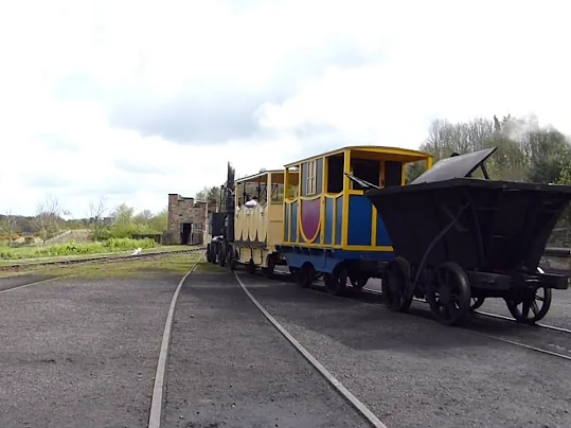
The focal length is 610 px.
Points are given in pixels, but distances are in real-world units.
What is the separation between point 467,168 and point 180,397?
5822 mm

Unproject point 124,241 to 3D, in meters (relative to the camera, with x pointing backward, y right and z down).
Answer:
(-45.41, -11.93, 2.00)

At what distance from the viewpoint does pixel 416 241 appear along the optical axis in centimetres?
978

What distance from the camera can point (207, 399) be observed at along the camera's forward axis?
5091 millimetres

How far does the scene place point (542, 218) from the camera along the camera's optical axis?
8.79 m

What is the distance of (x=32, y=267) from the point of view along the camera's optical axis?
23.6m

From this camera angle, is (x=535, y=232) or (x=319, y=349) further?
(x=535, y=232)

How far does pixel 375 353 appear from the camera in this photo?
710cm

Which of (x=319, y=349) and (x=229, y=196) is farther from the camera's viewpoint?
(x=229, y=196)

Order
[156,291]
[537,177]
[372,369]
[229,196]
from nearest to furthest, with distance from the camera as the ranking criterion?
[372,369], [156,291], [229,196], [537,177]

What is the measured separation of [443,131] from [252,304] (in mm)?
39811

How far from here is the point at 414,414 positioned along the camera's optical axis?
187 inches

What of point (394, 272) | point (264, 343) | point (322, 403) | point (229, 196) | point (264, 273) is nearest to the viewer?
point (322, 403)

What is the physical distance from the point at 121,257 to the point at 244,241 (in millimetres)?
12881

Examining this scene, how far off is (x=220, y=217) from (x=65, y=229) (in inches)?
1652

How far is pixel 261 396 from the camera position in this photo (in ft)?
17.1

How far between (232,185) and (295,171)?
25.2 feet

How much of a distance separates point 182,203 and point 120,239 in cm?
669

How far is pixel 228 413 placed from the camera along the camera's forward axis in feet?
15.6

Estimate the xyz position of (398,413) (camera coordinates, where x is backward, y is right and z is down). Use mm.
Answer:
(-4774, 890, 1569)

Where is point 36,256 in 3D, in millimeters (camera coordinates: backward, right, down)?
(-32213, -13049, 2250)

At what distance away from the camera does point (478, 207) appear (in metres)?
8.42
